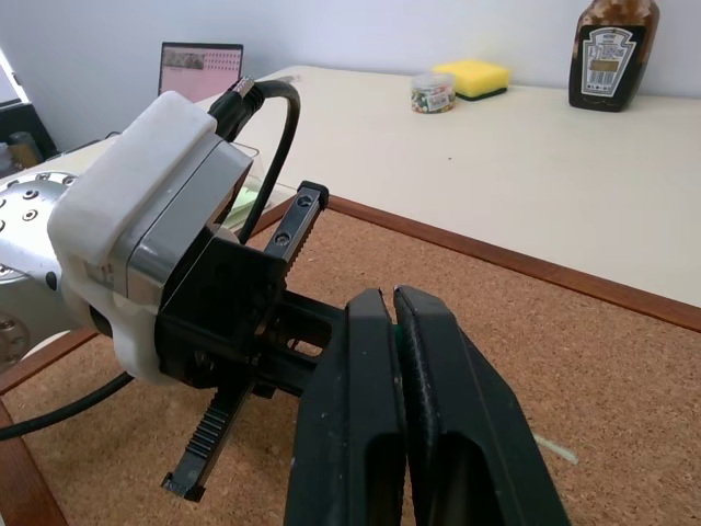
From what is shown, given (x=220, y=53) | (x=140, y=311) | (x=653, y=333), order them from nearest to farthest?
(x=140, y=311) → (x=653, y=333) → (x=220, y=53)

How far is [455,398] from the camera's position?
0.063 meters

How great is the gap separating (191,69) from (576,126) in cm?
83.5

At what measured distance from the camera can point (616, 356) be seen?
0.212 m

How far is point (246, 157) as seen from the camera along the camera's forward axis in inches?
4.44

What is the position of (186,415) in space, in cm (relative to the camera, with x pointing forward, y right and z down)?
(21.8, -8.1, 7.8)

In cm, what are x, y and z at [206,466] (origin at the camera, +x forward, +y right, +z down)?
(13.6, -4.4, 6.5)

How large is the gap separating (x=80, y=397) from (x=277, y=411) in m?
0.123

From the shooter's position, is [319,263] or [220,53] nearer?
[319,263]

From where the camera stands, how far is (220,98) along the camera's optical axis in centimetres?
12.3

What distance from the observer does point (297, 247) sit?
0.530ft

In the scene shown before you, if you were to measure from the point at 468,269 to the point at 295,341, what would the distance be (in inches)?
6.08

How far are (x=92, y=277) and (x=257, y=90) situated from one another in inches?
2.78

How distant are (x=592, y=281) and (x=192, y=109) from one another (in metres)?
0.240

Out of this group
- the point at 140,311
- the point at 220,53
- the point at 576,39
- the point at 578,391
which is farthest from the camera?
the point at 220,53

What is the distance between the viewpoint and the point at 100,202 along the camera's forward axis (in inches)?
3.78

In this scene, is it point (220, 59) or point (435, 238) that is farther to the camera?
point (220, 59)

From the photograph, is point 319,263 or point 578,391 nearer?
point 578,391

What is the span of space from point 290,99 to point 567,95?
20.16 inches

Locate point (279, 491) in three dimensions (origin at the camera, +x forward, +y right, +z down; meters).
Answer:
(0.181, -0.028, 0.097)

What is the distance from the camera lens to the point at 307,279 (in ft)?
0.966

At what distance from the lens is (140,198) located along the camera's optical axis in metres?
0.099

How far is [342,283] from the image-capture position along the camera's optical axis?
0.287 m
